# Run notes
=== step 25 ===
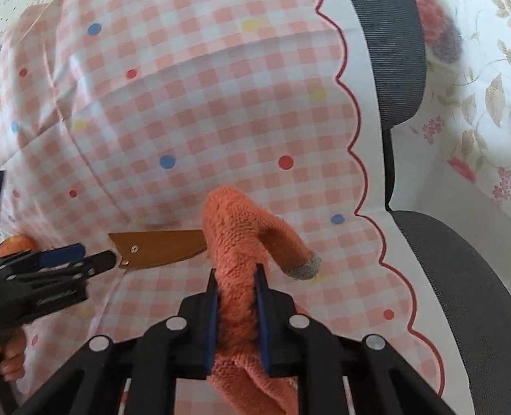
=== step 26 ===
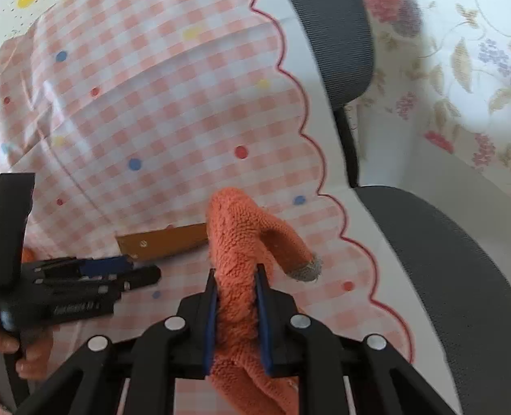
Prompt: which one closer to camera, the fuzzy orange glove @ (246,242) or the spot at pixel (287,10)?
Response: the fuzzy orange glove @ (246,242)

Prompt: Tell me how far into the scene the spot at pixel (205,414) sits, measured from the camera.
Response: 12.4 centimeters

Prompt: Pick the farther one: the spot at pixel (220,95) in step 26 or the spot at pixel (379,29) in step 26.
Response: the spot at pixel (379,29) in step 26

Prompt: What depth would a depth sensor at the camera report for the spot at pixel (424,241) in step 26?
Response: 18.4 centimeters

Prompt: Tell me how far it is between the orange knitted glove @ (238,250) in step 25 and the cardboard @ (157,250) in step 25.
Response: 17.3 centimeters

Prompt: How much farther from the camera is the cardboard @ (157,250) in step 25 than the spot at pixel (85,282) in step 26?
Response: 11.4 centimeters

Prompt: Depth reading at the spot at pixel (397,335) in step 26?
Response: 13.6 centimeters

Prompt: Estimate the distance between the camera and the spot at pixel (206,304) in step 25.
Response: 8.7 centimeters

